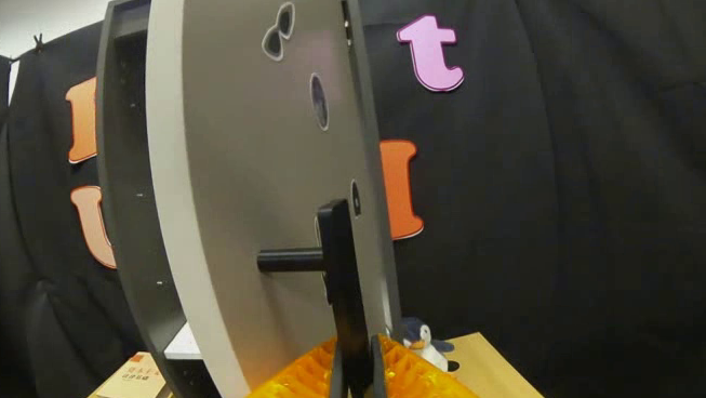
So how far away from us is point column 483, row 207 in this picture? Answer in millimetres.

918 mm

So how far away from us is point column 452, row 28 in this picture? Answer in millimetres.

887 mm

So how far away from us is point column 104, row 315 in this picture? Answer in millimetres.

820 mm

